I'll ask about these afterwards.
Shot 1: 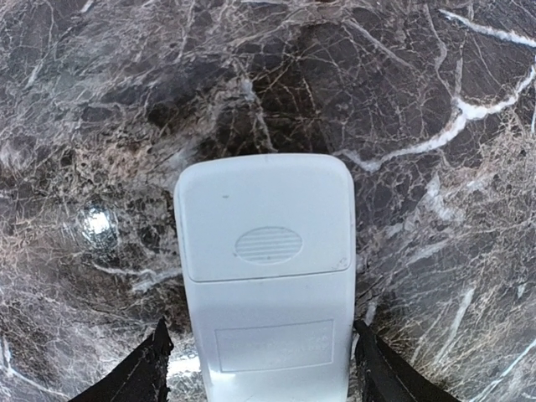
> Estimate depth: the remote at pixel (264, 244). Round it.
0.08 m
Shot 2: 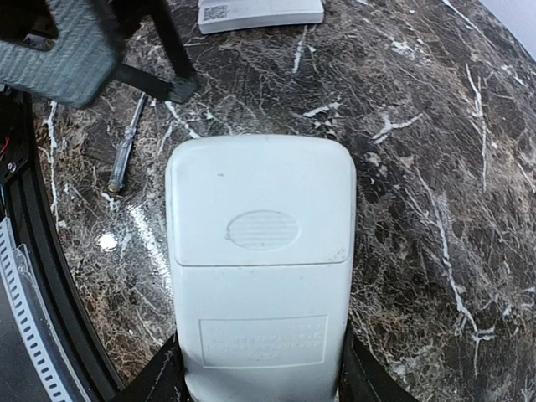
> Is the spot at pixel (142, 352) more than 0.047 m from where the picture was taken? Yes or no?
yes
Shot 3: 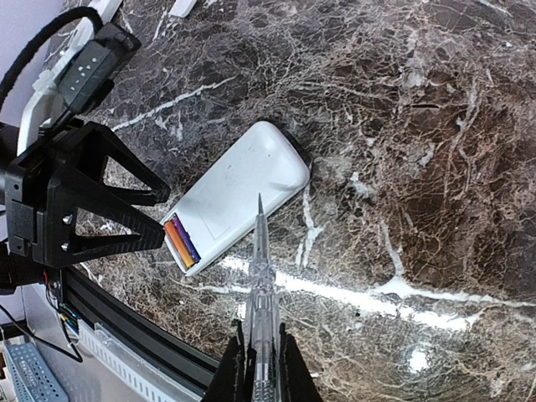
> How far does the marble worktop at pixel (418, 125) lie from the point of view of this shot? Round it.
0.15 m
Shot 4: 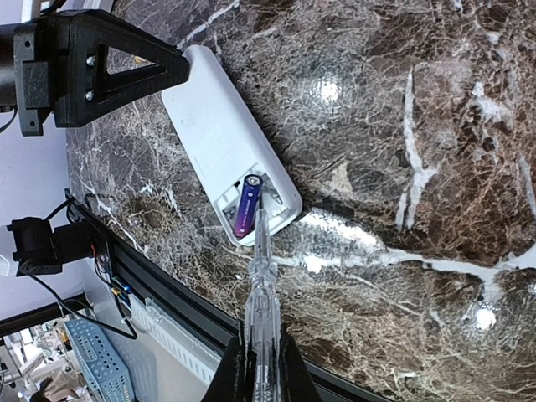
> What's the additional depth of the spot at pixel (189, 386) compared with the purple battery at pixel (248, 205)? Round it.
0.15 m
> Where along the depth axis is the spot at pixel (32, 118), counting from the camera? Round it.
0.12 m
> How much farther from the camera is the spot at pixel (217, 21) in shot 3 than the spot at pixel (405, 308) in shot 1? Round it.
0.12 m
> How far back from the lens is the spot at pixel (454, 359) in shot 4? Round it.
0.11 m
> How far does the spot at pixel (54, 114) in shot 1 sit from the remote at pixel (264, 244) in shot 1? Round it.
0.10 m
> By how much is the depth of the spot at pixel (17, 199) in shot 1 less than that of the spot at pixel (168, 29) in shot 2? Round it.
0.03 m
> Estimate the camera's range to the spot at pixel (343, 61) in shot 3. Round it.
0.18 m
